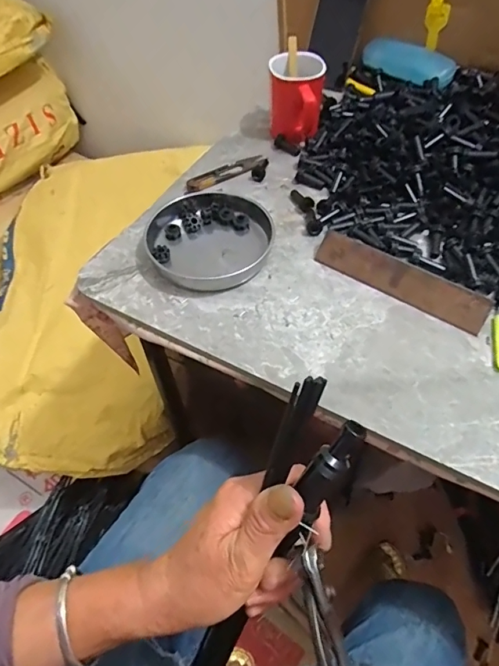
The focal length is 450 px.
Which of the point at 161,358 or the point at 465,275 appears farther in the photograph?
the point at 161,358

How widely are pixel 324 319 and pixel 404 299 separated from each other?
0.290ft

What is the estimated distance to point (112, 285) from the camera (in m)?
0.50

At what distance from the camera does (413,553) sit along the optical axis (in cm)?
106.4

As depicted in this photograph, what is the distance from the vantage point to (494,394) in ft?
1.33

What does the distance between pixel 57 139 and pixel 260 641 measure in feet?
4.25

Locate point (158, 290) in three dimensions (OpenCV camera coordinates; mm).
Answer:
(-99, -46, 490)

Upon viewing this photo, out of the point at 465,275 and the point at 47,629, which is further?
the point at 465,275

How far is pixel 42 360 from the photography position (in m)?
0.95

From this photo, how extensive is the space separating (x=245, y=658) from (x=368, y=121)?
930mm

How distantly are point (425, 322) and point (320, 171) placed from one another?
0.26 metres

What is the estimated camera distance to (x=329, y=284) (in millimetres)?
490

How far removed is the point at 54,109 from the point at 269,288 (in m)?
1.01

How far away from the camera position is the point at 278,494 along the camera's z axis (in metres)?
0.23

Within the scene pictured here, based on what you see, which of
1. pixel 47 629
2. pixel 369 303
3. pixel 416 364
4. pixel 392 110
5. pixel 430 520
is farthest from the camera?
pixel 430 520

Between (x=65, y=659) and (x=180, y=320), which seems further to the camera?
(x=180, y=320)

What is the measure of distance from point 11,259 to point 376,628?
1.04 m

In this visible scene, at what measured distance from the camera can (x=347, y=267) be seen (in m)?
0.49

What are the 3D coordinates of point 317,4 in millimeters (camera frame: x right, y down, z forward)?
(112, -539, 740)

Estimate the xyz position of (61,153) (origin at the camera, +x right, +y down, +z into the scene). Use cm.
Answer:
(-52.1, -49.9, 125.1)

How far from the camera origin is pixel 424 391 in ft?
1.34

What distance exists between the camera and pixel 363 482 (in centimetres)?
107.3

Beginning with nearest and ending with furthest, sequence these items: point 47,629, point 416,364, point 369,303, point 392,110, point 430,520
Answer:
point 47,629 → point 416,364 → point 369,303 → point 392,110 → point 430,520
